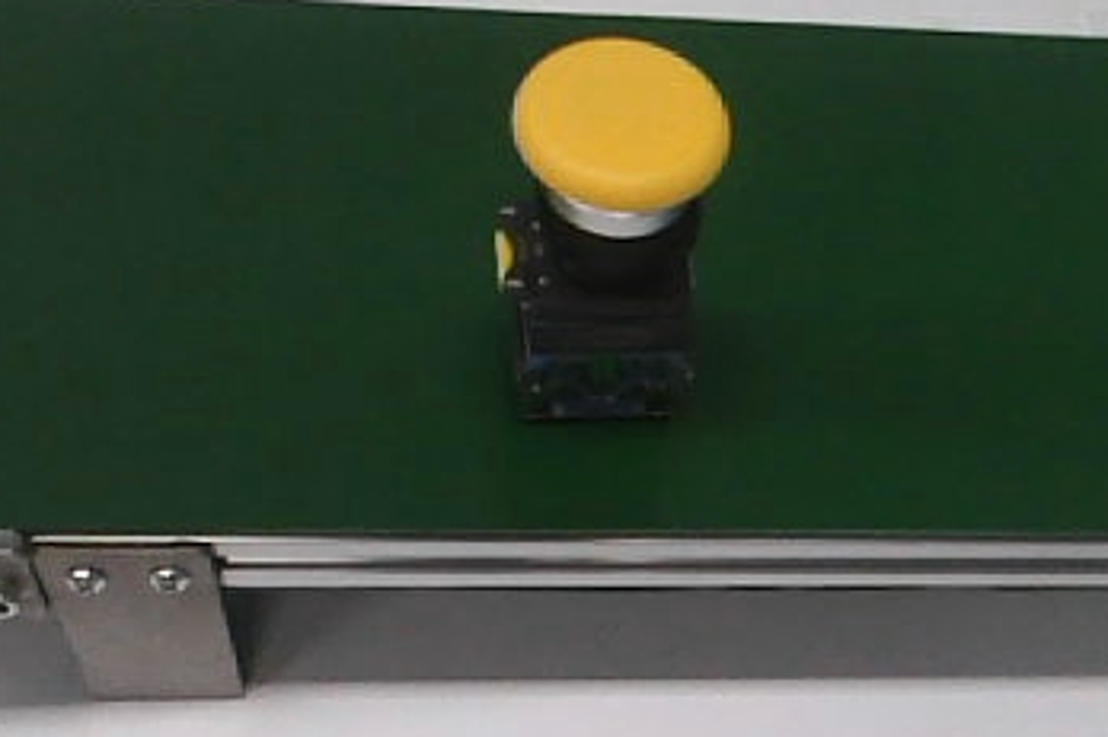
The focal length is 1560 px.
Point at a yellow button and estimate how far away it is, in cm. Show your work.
Pixel: (617, 116)
Opposite edges: (515, 124), (729, 124)
Apparent size = 729 − 515 = 214 px
Physical size ≈ 3.8 cm
Depth = focal length × physical size / apparent size = 1560 × 3.8 / 214 = 27.7 cm
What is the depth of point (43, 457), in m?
0.310
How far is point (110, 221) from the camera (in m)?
0.341
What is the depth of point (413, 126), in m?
0.366
